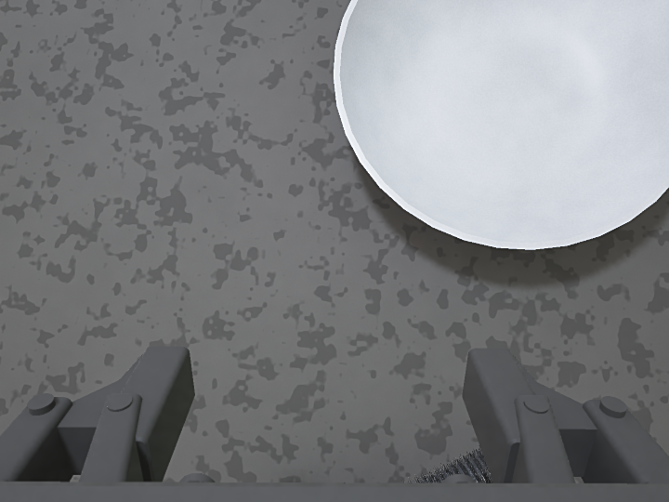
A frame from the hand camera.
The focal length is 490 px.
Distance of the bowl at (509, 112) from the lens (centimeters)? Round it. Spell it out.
twenty-six centimetres

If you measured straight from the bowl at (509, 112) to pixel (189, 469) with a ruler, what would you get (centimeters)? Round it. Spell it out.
twenty-five centimetres

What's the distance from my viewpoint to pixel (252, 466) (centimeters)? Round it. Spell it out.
twenty-five centimetres

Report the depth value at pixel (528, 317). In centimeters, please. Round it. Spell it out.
twenty-five centimetres

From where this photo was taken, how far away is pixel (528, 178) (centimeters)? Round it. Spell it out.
twenty-five centimetres

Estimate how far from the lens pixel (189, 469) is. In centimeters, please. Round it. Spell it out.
twenty-five centimetres

